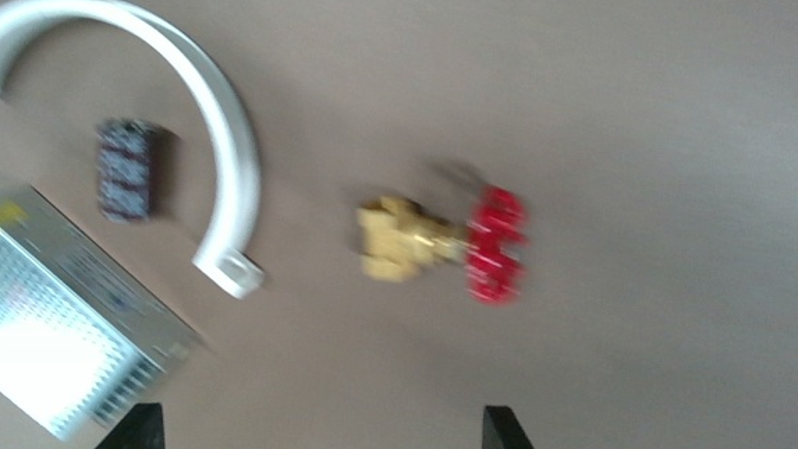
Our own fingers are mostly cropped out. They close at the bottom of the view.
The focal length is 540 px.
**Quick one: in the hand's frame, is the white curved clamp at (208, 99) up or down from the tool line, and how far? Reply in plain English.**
Move 114 millimeters up.

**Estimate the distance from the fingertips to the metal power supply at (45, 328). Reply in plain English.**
It measures 208 millimeters.

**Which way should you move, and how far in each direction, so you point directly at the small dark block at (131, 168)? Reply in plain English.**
101 millimeters left and 84 millimeters up, then it's aligned.

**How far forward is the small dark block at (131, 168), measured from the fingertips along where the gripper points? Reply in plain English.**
108 millimeters from the fingertips.

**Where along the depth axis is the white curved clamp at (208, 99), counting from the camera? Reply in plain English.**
Close to 245 millimeters.

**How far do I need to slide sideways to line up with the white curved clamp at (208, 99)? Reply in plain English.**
Around 57 millimeters left.

